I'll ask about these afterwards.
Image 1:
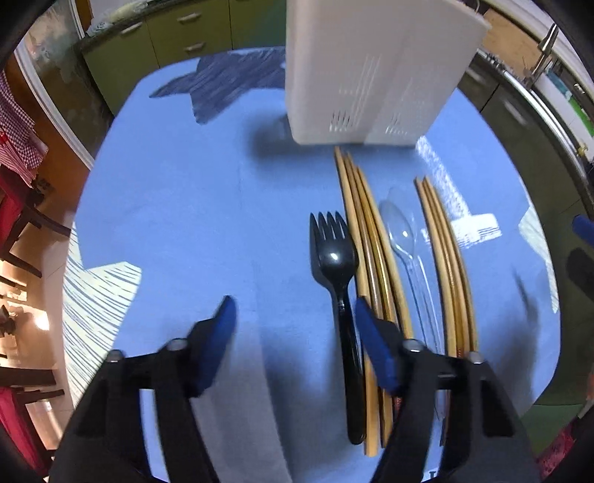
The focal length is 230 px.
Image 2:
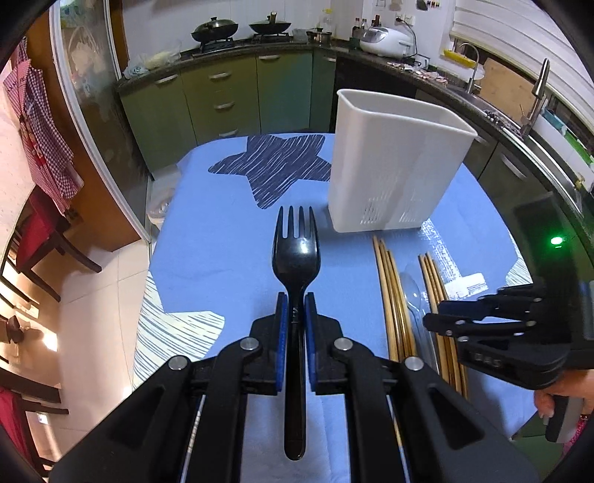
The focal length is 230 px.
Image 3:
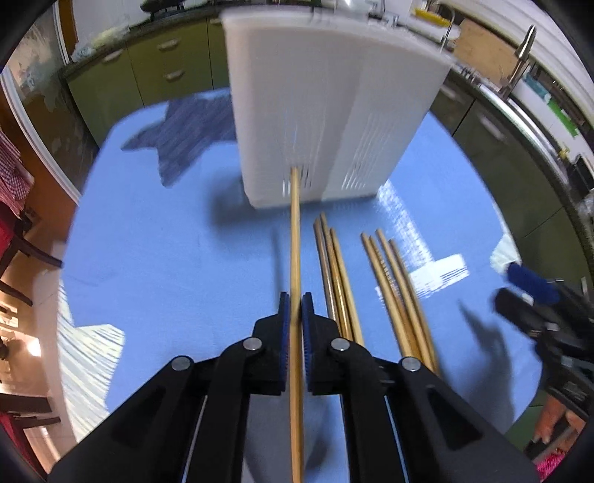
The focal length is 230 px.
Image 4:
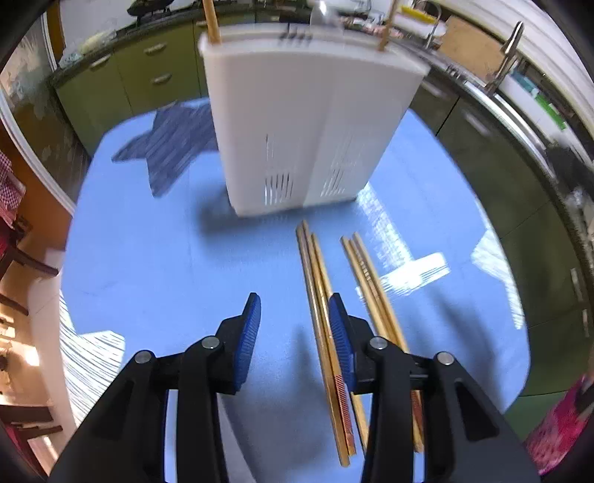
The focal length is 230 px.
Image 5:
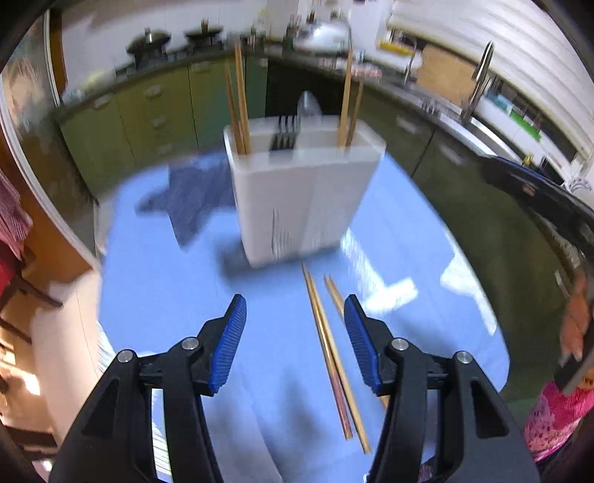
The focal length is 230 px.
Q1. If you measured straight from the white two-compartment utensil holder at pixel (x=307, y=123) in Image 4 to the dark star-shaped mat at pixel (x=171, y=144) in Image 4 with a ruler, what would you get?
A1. Around 219mm.

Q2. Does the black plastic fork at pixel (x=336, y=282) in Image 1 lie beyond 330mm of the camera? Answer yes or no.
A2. No.

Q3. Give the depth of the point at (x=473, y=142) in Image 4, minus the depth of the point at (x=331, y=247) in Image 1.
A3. 334mm.

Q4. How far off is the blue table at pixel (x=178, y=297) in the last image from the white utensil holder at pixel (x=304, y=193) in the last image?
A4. Around 193mm.

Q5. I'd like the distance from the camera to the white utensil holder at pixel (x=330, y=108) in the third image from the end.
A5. Around 116mm.

